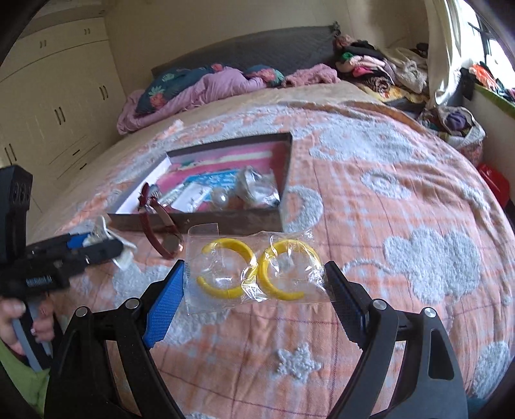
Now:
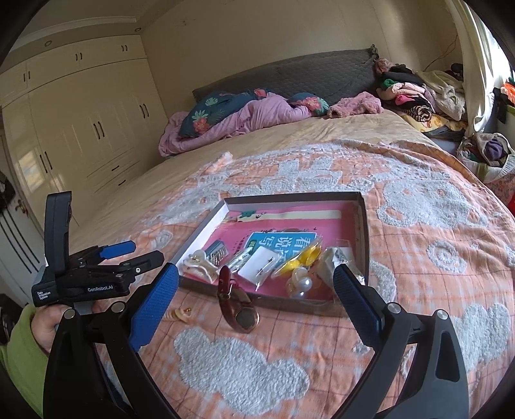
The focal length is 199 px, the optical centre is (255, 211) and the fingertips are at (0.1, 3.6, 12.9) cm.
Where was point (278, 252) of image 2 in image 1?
[207, 186]
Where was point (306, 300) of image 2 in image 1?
[222, 212]
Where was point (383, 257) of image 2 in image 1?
[311, 182]
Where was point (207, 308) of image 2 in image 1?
[141, 241]
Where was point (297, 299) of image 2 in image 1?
[212, 211]
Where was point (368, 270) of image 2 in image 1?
[290, 191]
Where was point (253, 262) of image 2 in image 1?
[184, 196]
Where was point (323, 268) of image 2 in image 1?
[240, 187]
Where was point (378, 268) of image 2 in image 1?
[303, 191]
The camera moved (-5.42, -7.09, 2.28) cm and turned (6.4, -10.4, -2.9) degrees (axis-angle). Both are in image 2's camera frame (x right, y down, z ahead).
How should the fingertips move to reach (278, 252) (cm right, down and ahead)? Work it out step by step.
Match in image 1: (207, 186)
Lens distortion: small
With the camera's turn undone = (207, 186) rotated by (-6.4, 10.4, 2.9) degrees = (245, 207)
Disparity in y = 207 - 252 = -45 px
Pixels from centre = 207 - 211 = -4 px
Depth = (focal length * move down - pixels from centre * move ahead) / disparity = (199 * (-7.09) - (-4) * 2.28) / (-45) = (-1410.91 - (-9.12)) / (-45) = -1401.79 / (-45) = 31.2 cm
Right of the camera = (x - centre x) * depth / focal length = (278 - 255) * 31.2 / 199 = 3.6 cm
Down from the camera = (y - centre y) * depth / focal length = (252 - 211) * 31.2 / 199 = 6.4 cm
From the fingertips = (right, down, depth) - fingertips = (3.6, 6.4, 31.2) - (0.1, 3.6, 12.9) = (3.5, 2.8, 18.3) cm
Between the fingers? no
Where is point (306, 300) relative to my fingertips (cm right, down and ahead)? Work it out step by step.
Match in image 1: (222, 212)
Lens distortion: too large to triangulate
Depth ~ 19.1 cm
Right of the camera ~ 5.4 cm
Down from the camera ~ 9.5 cm
From the fingertips = (right, down, depth) - fingertips = (5.4, 9.5, 19.1) - (0.1, 3.6, 12.9) = (5.3, 5.9, 6.2) cm
Between the fingers? no
